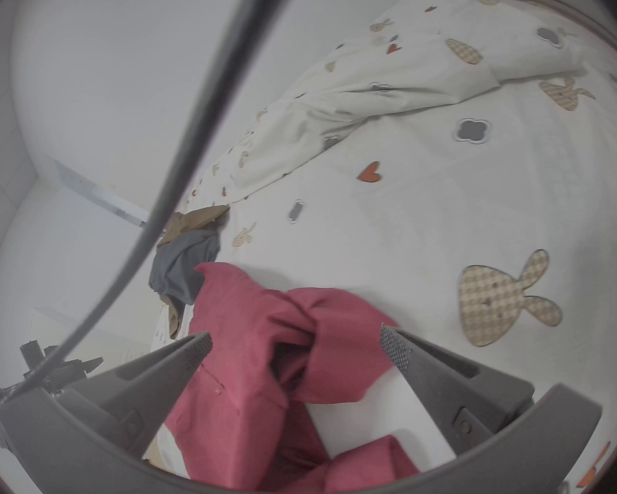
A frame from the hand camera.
nearest pick (the spot at pixel column 288, row 94, the spot at pixel column 399, row 154):
The spot at pixel column 399, row 154.
measured depth of the spot at pixel column 332, row 236:
0.247 meters.
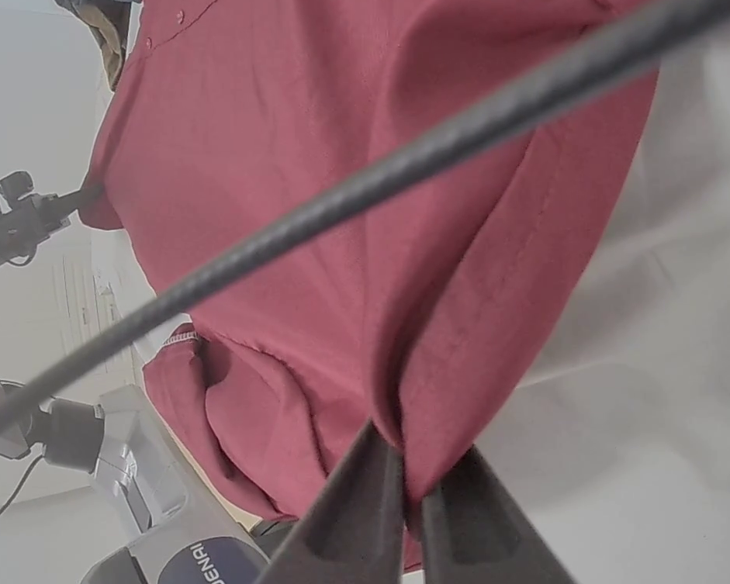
nearest pick (the spot at pixel column 132, row 457, the spot at pixel column 83, row 271):
The spot at pixel column 132, row 457.
measured depth of the spot at pixel column 90, row 293:
2.388 meters.
